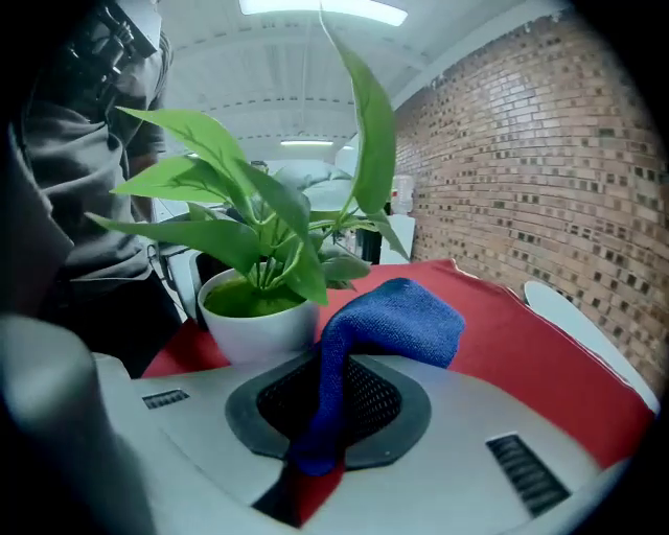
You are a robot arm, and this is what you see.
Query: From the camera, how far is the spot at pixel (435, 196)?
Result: 1.510m
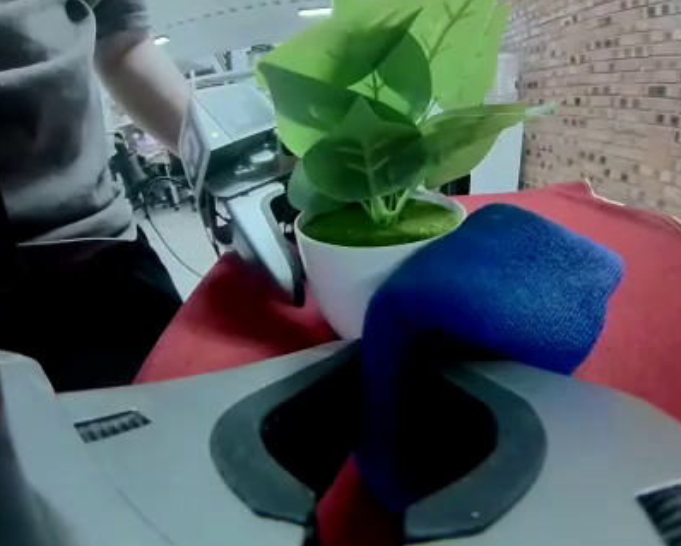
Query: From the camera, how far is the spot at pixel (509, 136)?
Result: 1.462m
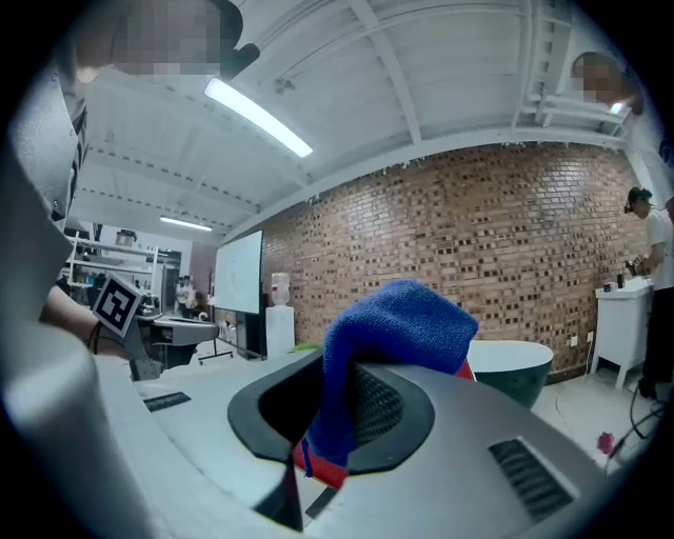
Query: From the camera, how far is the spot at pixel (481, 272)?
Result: 1.204m
